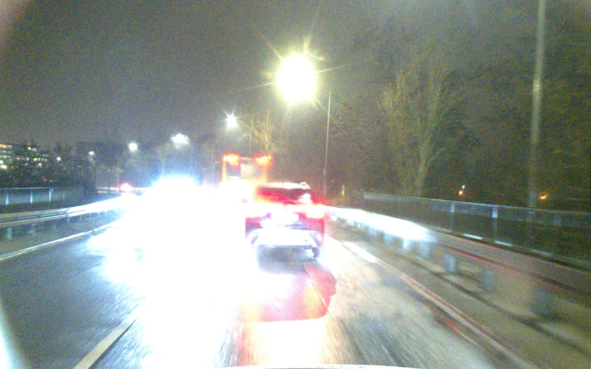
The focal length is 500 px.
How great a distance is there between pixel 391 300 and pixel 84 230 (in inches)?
476

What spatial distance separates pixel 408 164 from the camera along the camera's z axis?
2070 cm

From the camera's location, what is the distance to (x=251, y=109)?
41.1 meters

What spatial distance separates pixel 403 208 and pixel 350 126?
25.4 ft

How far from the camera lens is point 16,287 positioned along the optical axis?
7286mm

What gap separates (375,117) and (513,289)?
18664mm

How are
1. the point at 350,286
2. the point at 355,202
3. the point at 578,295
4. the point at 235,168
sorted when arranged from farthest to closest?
the point at 355,202 > the point at 235,168 > the point at 350,286 > the point at 578,295

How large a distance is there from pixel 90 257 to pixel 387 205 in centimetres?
1390

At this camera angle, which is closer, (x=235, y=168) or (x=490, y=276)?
(x=490, y=276)

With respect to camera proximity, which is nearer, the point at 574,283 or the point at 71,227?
the point at 574,283

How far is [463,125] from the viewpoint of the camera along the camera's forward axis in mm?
47428

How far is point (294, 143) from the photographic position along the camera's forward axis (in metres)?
51.5

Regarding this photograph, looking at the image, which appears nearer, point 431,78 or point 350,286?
point 350,286

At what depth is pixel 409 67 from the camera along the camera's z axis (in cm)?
2047

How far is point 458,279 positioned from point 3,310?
6361 millimetres

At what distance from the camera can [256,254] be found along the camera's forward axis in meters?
9.48

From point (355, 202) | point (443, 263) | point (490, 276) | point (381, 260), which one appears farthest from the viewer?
point (355, 202)

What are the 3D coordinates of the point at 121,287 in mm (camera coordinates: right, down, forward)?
(-2607, 1485, 7259)

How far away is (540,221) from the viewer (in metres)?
10.8

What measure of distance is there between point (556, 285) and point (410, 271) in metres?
3.56

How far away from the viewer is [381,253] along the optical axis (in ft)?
34.9

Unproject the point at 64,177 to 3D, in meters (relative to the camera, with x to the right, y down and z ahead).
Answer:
(-14.81, -0.26, 31.17)

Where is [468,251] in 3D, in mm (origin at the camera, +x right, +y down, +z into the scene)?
(2381, 948, 7040)
